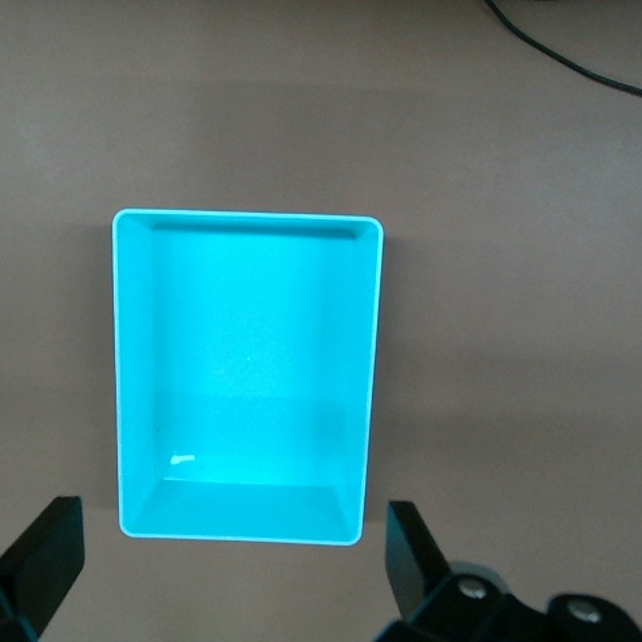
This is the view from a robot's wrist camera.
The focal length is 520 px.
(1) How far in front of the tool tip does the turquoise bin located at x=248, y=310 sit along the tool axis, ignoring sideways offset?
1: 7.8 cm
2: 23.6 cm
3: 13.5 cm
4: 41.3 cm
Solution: 4: 41.3 cm
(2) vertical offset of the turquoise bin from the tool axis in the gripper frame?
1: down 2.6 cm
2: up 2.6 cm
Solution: 2: up 2.6 cm
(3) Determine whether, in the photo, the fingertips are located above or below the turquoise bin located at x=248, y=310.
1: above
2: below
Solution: 2: below
